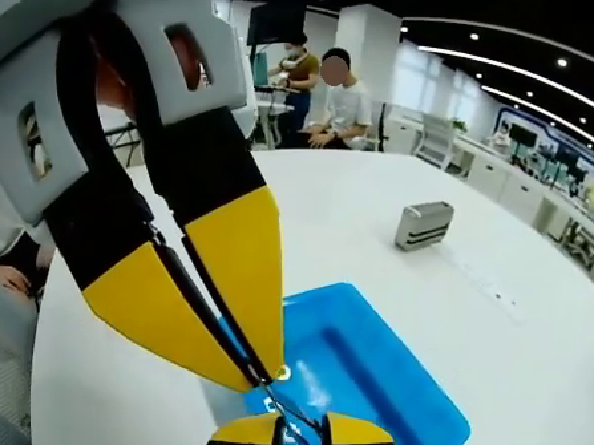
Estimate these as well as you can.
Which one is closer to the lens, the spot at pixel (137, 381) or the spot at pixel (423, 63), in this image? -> spot at pixel (137, 381)
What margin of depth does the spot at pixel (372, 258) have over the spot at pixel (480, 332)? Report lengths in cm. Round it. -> 11
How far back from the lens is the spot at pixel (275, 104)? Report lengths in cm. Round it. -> 213
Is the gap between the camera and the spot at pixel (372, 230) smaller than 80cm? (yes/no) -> Yes
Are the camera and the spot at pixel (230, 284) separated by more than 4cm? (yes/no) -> Yes
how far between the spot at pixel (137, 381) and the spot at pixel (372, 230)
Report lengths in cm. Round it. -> 41
